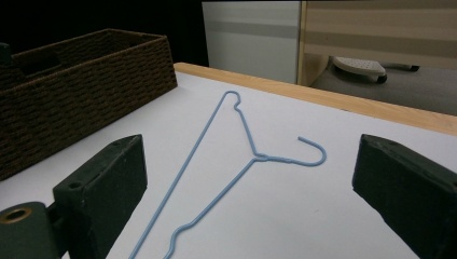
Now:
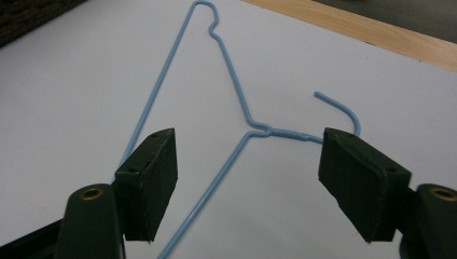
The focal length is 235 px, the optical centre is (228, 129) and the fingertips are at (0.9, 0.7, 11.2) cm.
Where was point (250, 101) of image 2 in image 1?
[256, 143]
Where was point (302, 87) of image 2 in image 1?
[291, 135]
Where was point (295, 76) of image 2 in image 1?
[287, 129]
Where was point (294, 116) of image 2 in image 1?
[283, 150]
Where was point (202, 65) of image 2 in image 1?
[228, 125]
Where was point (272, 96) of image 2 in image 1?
[270, 140]
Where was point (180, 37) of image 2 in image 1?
[216, 111]
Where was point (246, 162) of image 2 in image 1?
[250, 174]
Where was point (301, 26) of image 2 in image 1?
[295, 101]
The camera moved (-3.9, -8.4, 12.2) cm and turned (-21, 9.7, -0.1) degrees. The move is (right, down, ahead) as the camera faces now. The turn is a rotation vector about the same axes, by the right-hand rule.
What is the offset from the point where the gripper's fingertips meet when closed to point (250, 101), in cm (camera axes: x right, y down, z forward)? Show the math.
In image 1: (256, 143)
Lens distortion: small
Corrected for the turn = (256, 143) rotated by (21, -9.7, 0.1) degrees = (216, 54)
Parallax in y = 54 - 101 = -47 px
Pixels from centre = 54 - 129 = -75 px
Depth = (focal length · move down - pixels from centre · move ahead) / parallax = (235 · (-8.4) - (-75) · 12.2) / (-47) = (-1974 - (-915)) / (-47) = -1059 / (-47) = 22.5 cm
Right of the camera = (x - centre x) · depth / focal length = (250 - 228) · 22.5 / 235 = 2.1 cm
Down from the camera = (y - centre y) · depth / focal length = (101 - 129) · 22.5 / 235 = -2.7 cm
Offset = (right, down, depth) - fingertips = (2.1, -2.7, 22.5) - (0.9, 0.7, 11.2) = (1.2, -3.4, 11.3) cm
Between the fingers? no
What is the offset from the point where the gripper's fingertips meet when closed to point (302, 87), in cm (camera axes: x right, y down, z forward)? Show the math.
In image 1: (291, 135)
Lens distortion: small
Corrected for the turn = (291, 135) rotated by (21, -9.7, 0.1) degrees = (252, 47)
Parallax in x = 252 - 302 = -50 px
Pixels from centre = 252 - 228 = 24 px
Depth = (focal length · move right - pixels from centre · move ahead) / parallax = (235 · (-3.9) - 24 · 12.2) / (-50) = (-916.5 - 292.8) / (-50) = -1209.3 / (-50) = 24.2 cm
Right of the camera = (x - centre x) · depth / focal length = (302 - 228) · 24.2 / 235 = 7.6 cm
Down from the camera = (y - centre y) · depth / focal length = (87 - 129) · 24.2 / 235 = -4.3 cm
Offset = (right, down, depth) - fingertips = (7.6, -4.3, 24.2) - (0.9, 0.7, 11.2) = (6.7, -5.0, 13.0) cm
Between the fingers? no
